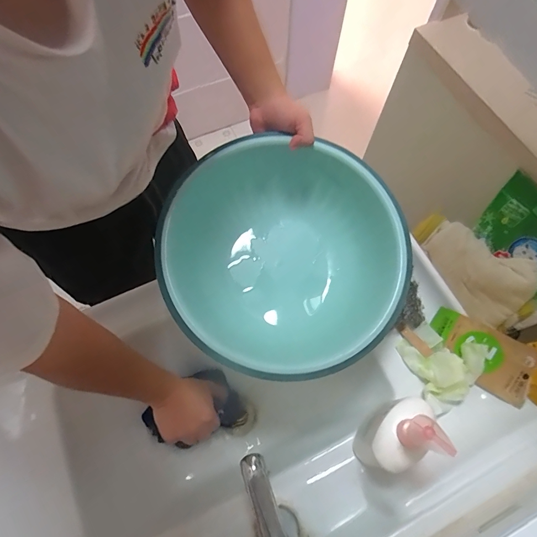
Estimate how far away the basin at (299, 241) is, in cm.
51.1
